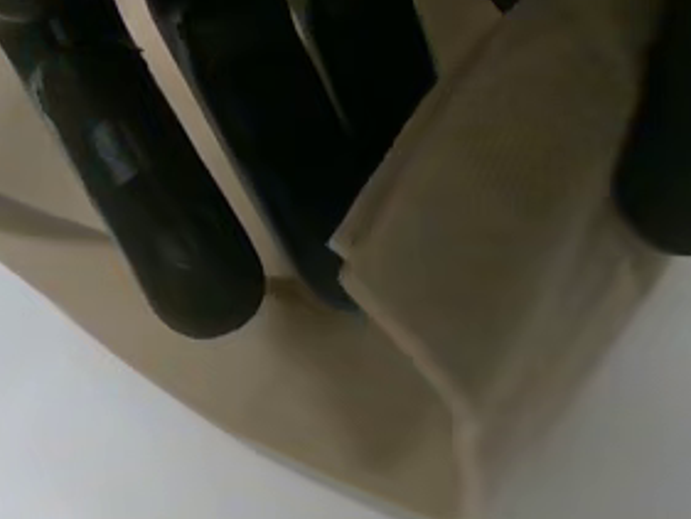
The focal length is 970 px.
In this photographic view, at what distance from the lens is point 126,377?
0.790ft

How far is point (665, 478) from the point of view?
0.626 feet

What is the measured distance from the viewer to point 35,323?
25.5cm

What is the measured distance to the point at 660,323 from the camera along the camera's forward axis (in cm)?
20.2

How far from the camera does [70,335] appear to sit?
25.0 centimetres

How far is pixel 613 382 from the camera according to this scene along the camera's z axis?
20.1cm

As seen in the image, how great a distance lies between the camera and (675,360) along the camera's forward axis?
0.651ft
